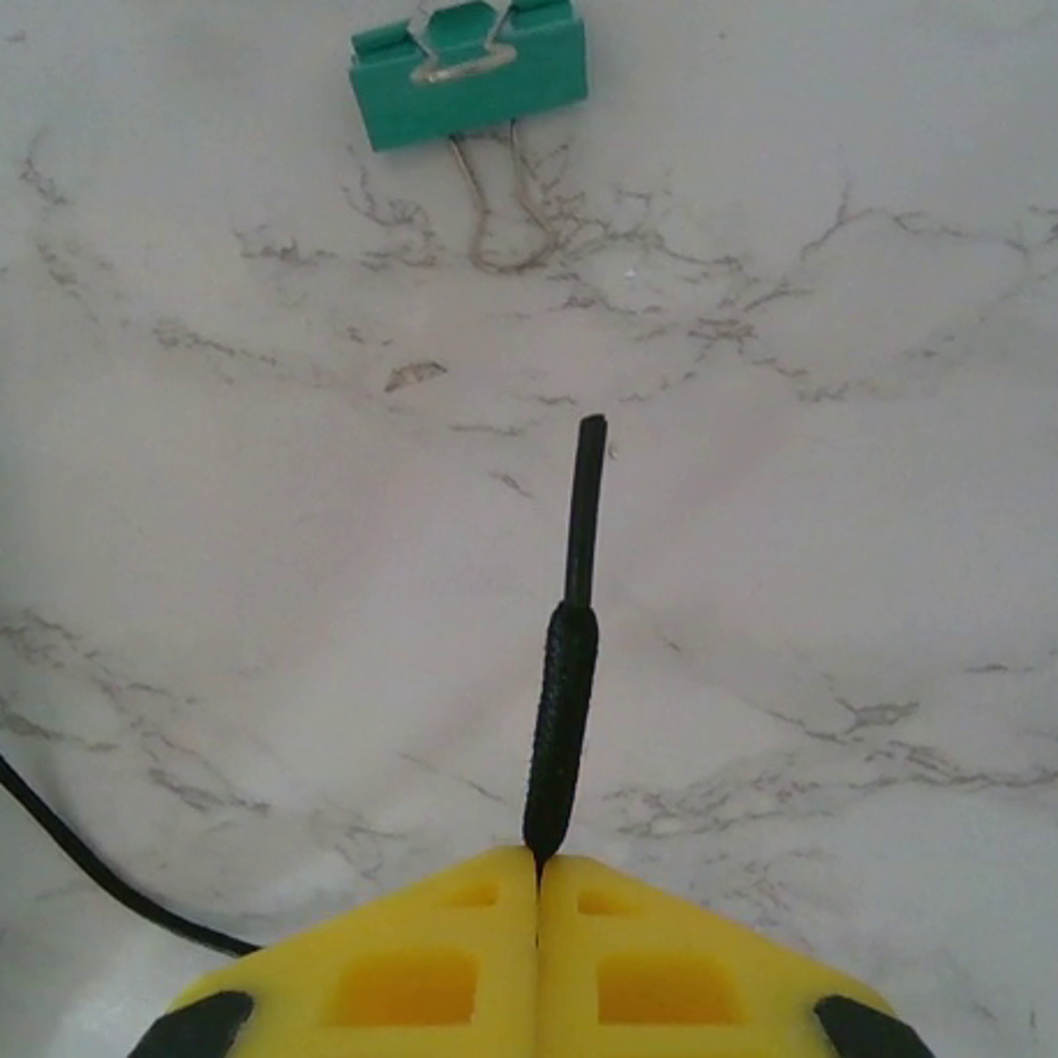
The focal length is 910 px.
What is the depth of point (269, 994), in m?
0.065
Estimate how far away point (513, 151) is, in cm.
20.9
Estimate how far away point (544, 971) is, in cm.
6.8
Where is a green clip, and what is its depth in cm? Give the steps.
Location: (479, 70)
Edges: (355, 97), (583, 35)
Apparent span = sqrt((583 - 355)**2 + (97 - 35)**2) = 236 px
Real span ~ 5.0 cm
Distance from the camera = focal length * real span / apparent span = 910 * 5.0 / 236 = 19.3 cm
